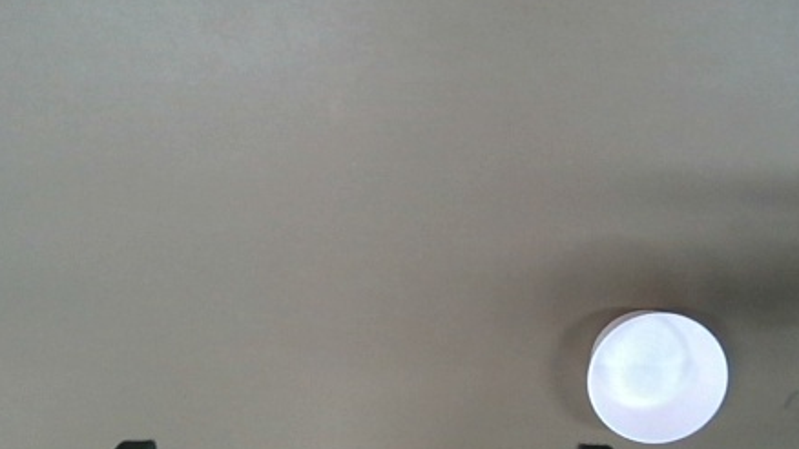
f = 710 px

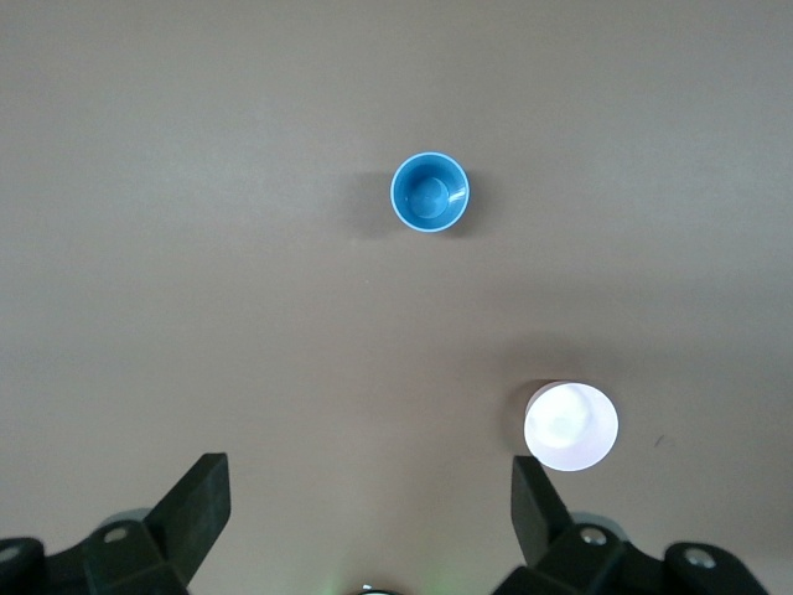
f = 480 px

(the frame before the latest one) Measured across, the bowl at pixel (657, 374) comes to 12.0 cm.
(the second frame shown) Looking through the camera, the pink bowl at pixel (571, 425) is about 62.9 cm away.
